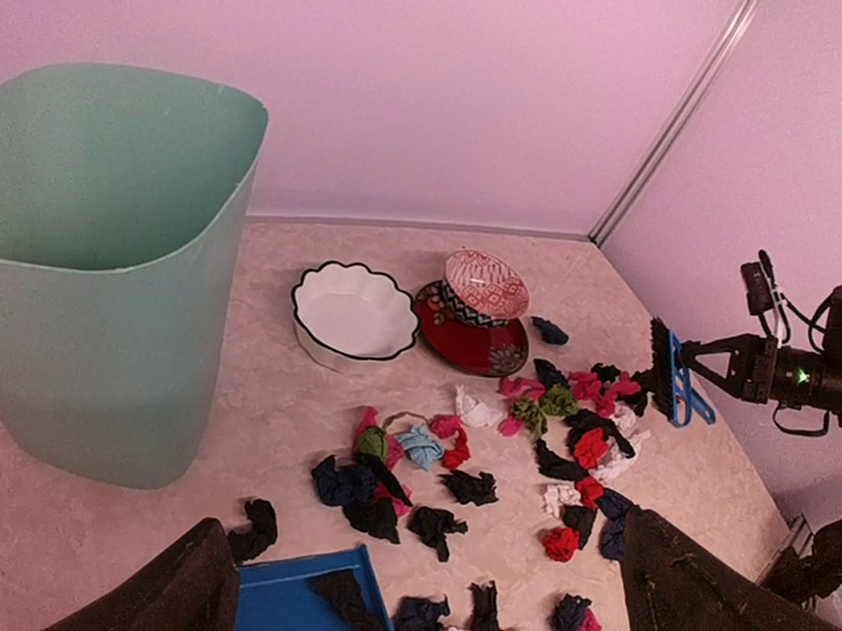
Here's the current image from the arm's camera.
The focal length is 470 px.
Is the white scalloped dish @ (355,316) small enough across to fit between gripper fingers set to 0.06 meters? no
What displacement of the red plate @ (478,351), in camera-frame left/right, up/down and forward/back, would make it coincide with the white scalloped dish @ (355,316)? 0.145 meters to the left, 0.044 meters up, 0.037 meters back
